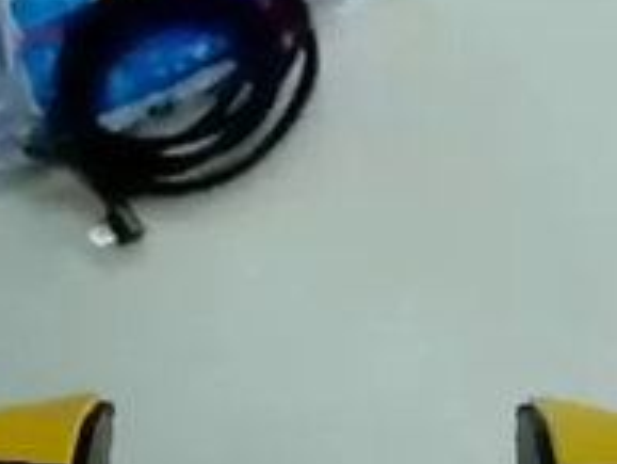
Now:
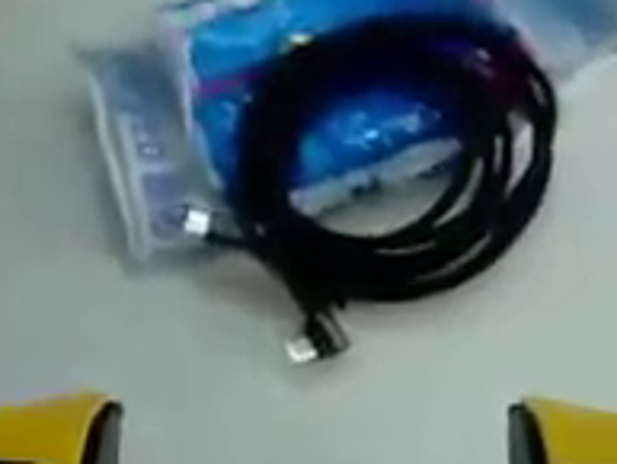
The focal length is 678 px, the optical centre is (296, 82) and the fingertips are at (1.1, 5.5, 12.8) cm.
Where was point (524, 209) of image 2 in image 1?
[292, 112]
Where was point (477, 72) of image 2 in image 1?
[257, 1]
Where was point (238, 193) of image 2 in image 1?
[55, 120]
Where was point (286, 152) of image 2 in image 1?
[95, 83]
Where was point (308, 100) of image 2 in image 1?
[113, 39]
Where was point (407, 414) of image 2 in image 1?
[201, 293]
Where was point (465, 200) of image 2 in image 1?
[236, 104]
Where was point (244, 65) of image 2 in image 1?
[60, 15]
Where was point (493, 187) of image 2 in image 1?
[267, 95]
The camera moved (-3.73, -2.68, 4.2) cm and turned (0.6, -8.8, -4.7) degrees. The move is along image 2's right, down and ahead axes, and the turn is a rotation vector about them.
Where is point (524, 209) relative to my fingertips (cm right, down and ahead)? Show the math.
Match in image 1: (292, 112)
Lens distortion: too large to triangulate
Depth by eye ≈ 20.5 cm
Right of the camera ≈ 7.3 cm
Down from the camera ≈ 4.1 cm
Offset = (right, down, depth) - fingertips = (7.3, 4.1, 20.5) - (1.1, 5.5, 12.8) = (6.2, -1.4, 7.7) cm
Is that point where the fingertips would close? no
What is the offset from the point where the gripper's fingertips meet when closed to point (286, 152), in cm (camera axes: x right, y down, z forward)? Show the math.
Match in image 1: (95, 83)
Lens distortion: too large to triangulate
Depth by eye ≈ 23.2 cm
Right of the camera = (x - centre x) * depth / focal length = (286 - 296) * 23.2 / 678 = -0.3 cm
Down from the camera = (y - centre y) * depth / focal length = (152 - 82) * 23.2 / 678 = 2.4 cm
Offset = (right, down, depth) - fingertips = (-0.3, 2.4, 23.2) - (1.1, 5.5, 12.8) = (-1.4, -3.1, 10.4) cm
Is that point where the fingertips would close? no
